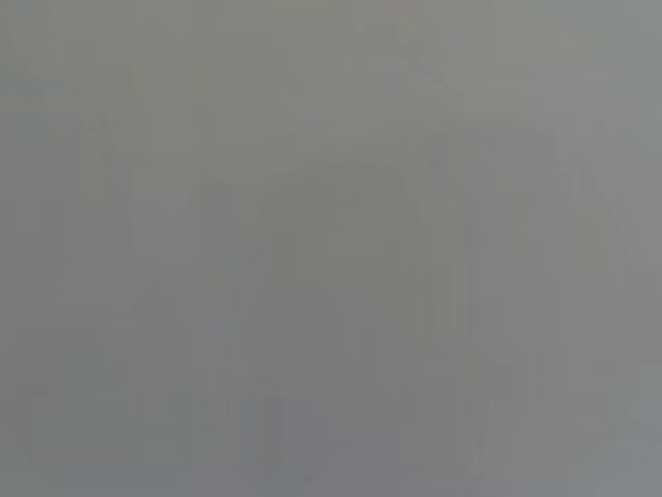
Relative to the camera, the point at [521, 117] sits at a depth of 37.0 centimeters.
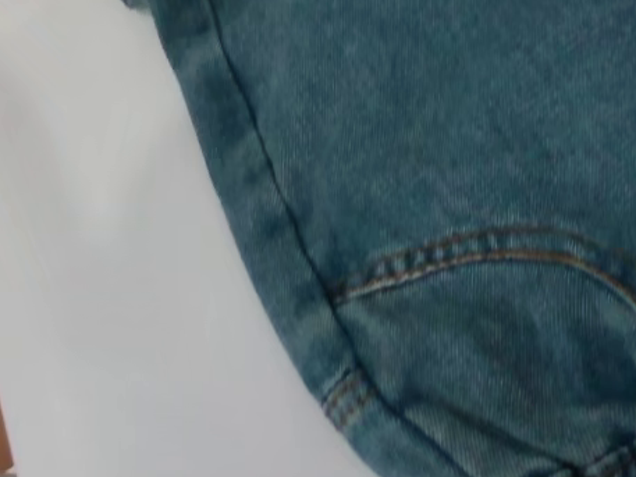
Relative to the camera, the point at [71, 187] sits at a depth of 32.4 centimeters.
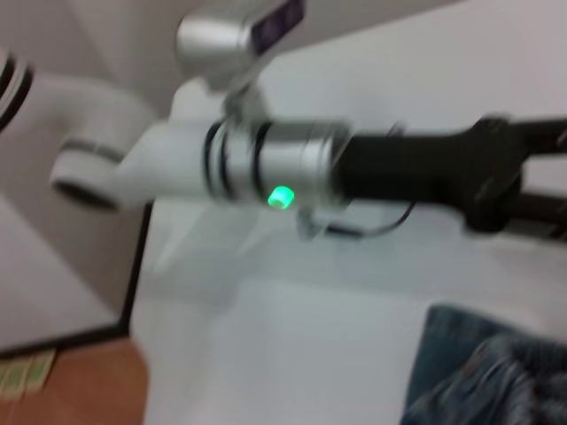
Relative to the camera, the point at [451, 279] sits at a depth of 37.0 centimeters.
